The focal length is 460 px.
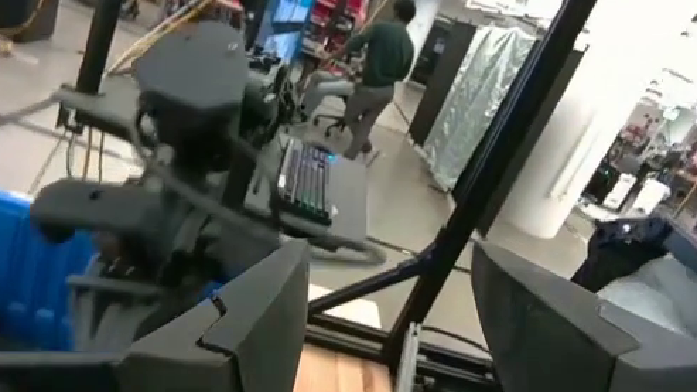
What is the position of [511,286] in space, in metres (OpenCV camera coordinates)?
(0.030, 0.017, 0.085)

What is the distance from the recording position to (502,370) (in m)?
0.091

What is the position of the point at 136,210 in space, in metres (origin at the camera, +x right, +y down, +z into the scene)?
(-0.119, 0.008, 0.257)

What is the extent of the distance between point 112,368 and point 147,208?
9.60 inches

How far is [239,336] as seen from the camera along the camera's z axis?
0.063 meters

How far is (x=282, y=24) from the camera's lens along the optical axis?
108.7 cm

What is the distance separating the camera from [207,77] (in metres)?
0.251

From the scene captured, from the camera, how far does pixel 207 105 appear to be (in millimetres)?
240

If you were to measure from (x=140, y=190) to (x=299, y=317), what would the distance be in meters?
0.208

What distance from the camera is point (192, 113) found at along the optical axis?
241 millimetres

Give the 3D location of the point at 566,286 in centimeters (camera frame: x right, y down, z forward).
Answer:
(3.8, 1.6, 8.1)

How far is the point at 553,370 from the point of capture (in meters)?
0.072

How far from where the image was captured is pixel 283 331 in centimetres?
8.0

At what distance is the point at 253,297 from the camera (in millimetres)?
75
